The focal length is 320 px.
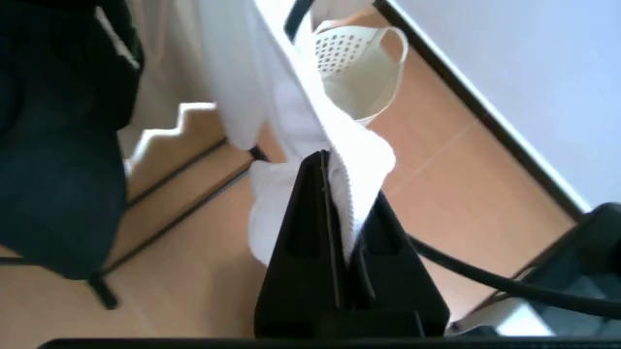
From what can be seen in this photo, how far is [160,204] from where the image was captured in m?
1.25

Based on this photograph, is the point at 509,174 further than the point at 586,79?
Yes

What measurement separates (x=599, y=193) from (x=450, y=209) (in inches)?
22.23

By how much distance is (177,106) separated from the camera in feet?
4.27

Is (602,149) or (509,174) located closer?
(602,149)

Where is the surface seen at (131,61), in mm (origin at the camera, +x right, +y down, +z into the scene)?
(-335, -211, 602)

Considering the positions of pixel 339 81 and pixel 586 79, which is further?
pixel 339 81

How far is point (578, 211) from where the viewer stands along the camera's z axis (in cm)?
135.3

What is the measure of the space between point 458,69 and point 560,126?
0.47m

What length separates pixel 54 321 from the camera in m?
1.09

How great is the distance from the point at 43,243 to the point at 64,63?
0.24m

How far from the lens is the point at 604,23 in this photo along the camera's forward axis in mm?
958

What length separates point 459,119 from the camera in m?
1.51

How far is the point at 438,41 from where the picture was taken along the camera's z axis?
4.739 ft

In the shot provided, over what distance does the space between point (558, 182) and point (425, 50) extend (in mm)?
835

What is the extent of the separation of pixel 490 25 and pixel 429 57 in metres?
0.34

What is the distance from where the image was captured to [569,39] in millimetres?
1045

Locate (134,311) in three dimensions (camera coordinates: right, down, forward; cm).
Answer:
(-61.6, 49.6, 112.2)

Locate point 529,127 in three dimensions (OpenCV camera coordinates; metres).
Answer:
(0.936, -0.190, 1.339)

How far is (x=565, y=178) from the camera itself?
1345 millimetres

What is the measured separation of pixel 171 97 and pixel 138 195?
405 mm
